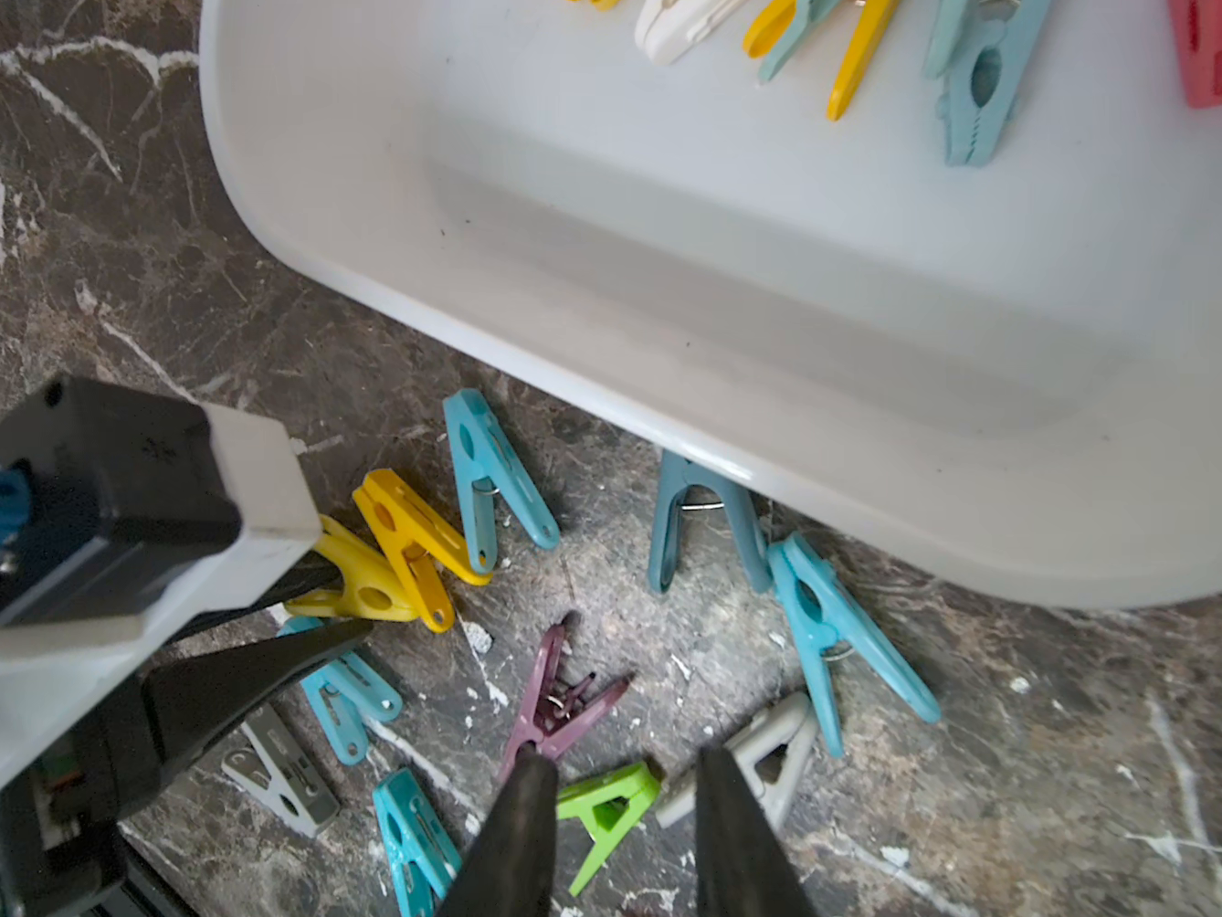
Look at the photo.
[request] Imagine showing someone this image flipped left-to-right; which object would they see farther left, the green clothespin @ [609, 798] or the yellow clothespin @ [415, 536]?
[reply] The green clothespin.
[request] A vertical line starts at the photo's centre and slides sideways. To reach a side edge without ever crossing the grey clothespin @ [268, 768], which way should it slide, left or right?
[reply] Right.
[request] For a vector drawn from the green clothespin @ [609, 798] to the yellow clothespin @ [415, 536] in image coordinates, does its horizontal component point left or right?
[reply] Left.
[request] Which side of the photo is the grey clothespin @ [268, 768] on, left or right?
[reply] Left.
